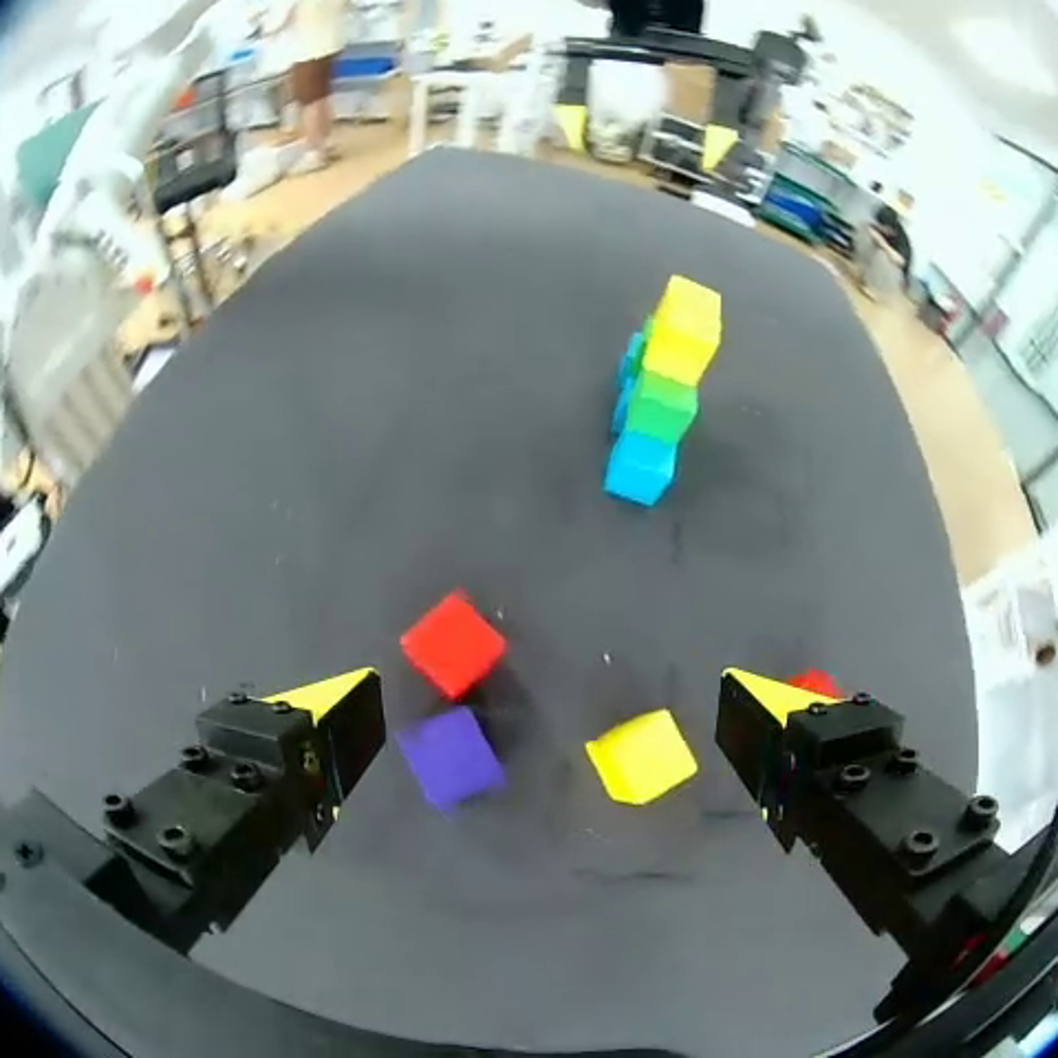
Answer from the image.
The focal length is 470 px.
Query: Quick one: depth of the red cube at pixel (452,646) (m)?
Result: Around 0.171m.
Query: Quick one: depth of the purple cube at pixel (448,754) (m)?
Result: Around 0.148m.
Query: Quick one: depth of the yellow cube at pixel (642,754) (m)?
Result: Around 0.163m.
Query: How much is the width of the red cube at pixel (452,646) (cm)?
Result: Around 3.5cm.
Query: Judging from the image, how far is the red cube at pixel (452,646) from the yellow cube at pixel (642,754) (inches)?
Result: Around 3.4in.
